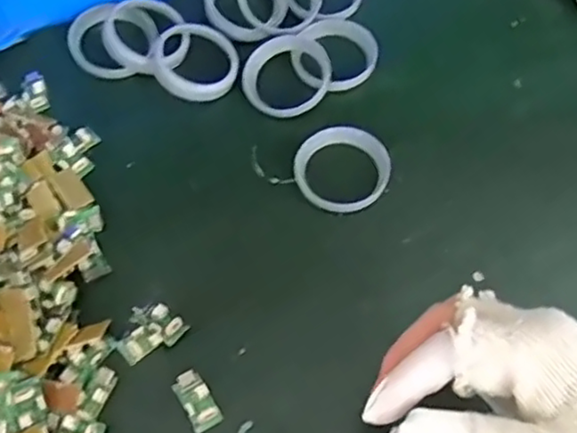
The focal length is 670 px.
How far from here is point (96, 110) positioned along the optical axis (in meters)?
0.458

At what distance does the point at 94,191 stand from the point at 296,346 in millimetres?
162

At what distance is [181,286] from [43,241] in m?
0.086

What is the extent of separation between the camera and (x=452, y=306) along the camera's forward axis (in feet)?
0.963

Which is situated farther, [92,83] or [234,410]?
[92,83]

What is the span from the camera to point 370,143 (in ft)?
1.430

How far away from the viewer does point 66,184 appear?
0.423m

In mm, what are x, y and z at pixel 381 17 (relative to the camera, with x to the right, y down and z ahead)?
(72, -155, 513)

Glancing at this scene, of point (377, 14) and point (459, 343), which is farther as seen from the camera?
point (377, 14)

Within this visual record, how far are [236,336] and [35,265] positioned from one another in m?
0.124

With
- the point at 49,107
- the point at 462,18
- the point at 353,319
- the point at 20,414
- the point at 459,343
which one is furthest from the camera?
the point at 462,18

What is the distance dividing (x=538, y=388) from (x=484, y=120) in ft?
0.818

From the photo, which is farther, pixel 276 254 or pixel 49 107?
pixel 49 107

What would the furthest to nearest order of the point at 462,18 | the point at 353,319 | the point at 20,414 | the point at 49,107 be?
the point at 462,18
the point at 49,107
the point at 353,319
the point at 20,414

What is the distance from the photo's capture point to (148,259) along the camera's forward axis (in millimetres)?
402

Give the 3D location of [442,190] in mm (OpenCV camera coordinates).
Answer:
(102, -17, 439)

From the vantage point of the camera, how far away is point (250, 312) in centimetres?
38.7

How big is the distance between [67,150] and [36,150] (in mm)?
22

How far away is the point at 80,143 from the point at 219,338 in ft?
0.536

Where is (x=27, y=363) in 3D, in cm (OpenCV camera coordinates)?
(-14.0, 7.9, 36.1)

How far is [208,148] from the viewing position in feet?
1.452

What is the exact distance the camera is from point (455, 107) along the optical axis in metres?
0.473

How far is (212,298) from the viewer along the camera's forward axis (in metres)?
0.389
